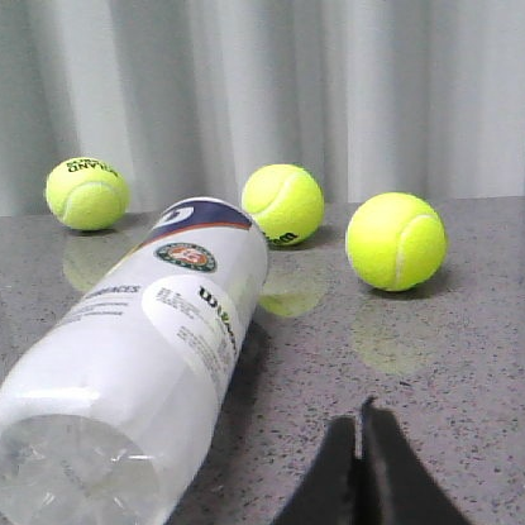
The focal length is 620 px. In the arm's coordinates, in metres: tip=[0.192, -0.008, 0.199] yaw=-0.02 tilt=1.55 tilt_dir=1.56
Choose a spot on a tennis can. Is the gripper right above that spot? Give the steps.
Tennis can: at (142, 367)
Going straight down, the gripper lands: below the image
Offset right in the image ~ -0.076 m
Offset up in the image ~ 0.088 m
Image right, in the arm's axes = (cos(yaw), sin(yaw)) = (cos(-0.02), sin(-0.02)) = (1.000, -0.020)
Image up, in the arm's axes = (-sin(yaw), cos(yaw)) = (0.020, 1.000)
Move = offset right * image right + offset up * image up = -0.076 * (1.000, -0.020) + 0.088 * (0.020, 1.000) = (-0.074, 0.090) m
Goal = tip + move = (0.192, -0.008) + (-0.074, 0.090) = (0.118, 0.082) m
Length of the move = sqrt((-0.074)**2 + 0.090**2) = 0.117 m
Lined up (within 0.02 m)? 0.117 >= 0.02, so no
